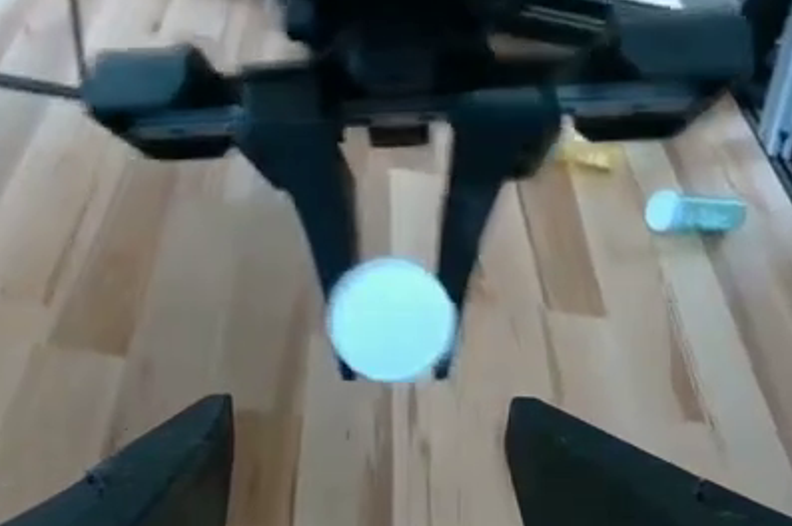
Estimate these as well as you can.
(1) How much lateral travel brings the tool tip in line with the cap at 390,321?
Solution: Right: 0.2 inches
(2) How far ahead along the tool axis is the cap at 390,321 from the TCP?
Options: 1.2 inches | 1.8 inches | 2.8 inches | 4.2 inches
Solution: 1.8 inches
